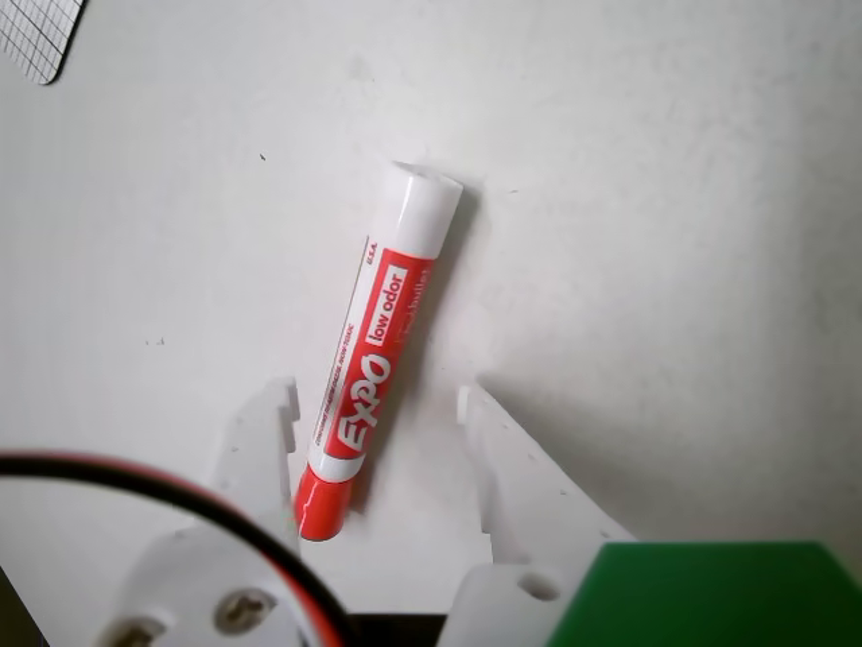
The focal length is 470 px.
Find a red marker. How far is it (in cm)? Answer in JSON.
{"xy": [420, 198], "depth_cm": 10.8}
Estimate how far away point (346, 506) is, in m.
0.15
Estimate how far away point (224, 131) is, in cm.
13.6
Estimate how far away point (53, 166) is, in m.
0.16
